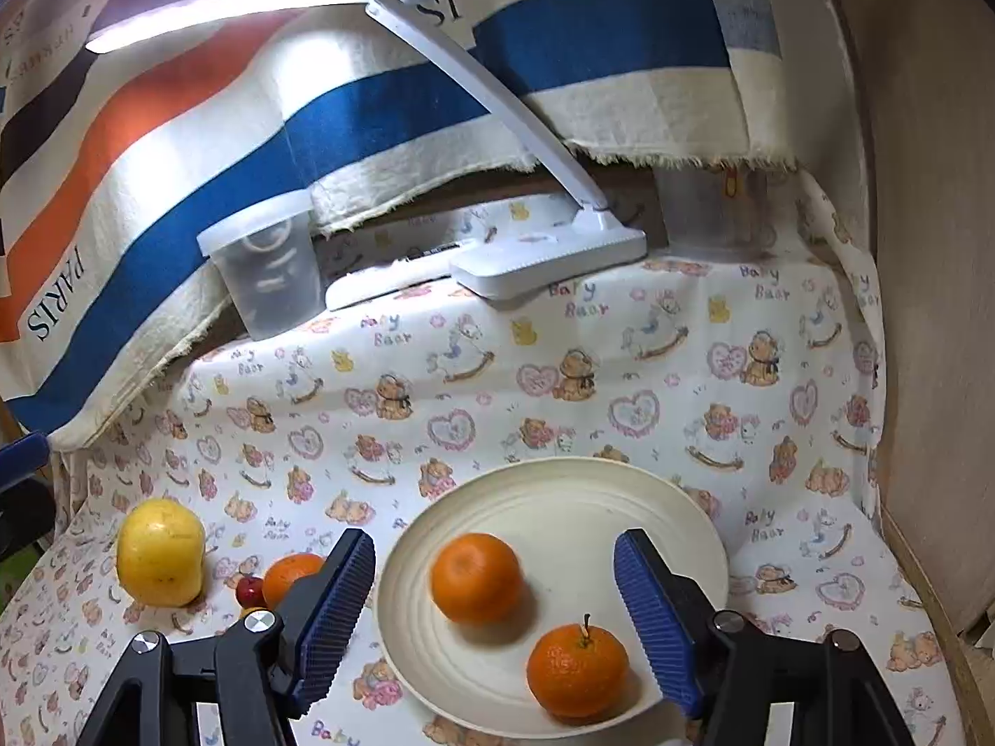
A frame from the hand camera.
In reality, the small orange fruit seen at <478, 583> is 4.9 centimeters wide.
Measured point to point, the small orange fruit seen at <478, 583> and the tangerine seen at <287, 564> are 12.7 centimeters apart.
